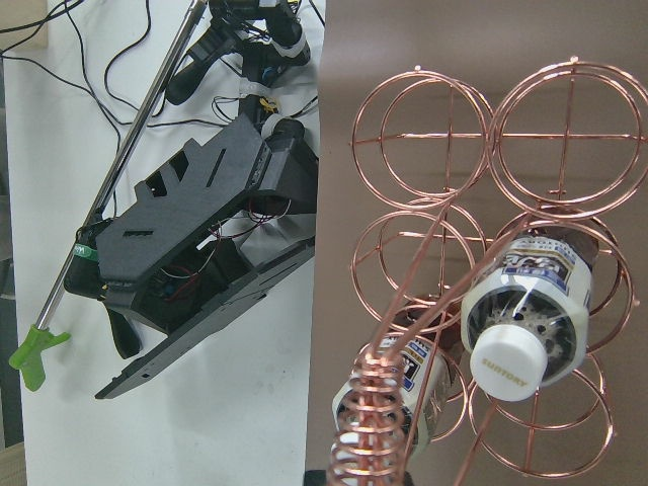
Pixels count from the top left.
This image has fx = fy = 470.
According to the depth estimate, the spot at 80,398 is 868 millimetres from the camera.
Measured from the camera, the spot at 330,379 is 527 millimetres away.
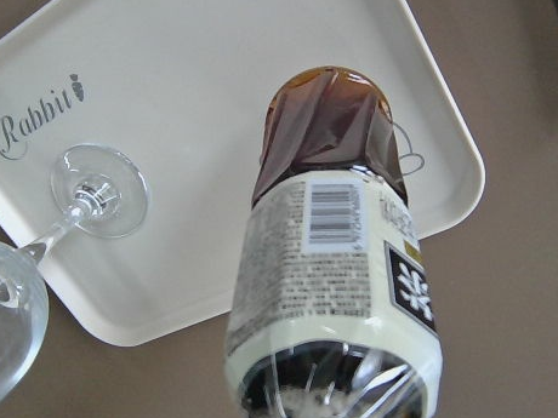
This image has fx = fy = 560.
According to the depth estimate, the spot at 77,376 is 473 millimetres from the camera.
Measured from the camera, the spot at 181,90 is 332 millimetres away.
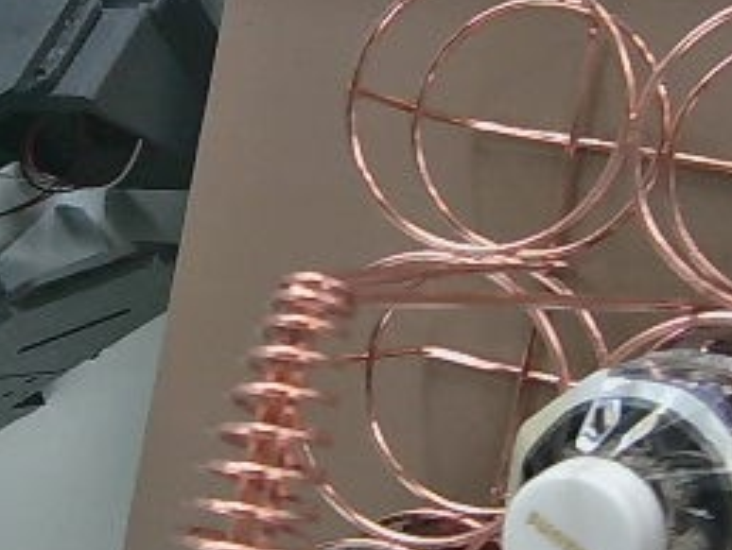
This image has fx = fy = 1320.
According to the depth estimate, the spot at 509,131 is 495 millimetres from the camera.
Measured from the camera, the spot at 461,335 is 507 millimetres away.
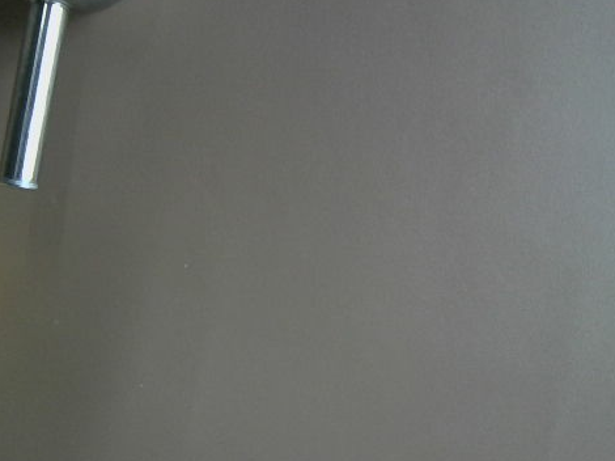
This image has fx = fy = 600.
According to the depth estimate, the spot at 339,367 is 368 millimetres from the camera.
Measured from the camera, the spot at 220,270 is 361 millimetres away.
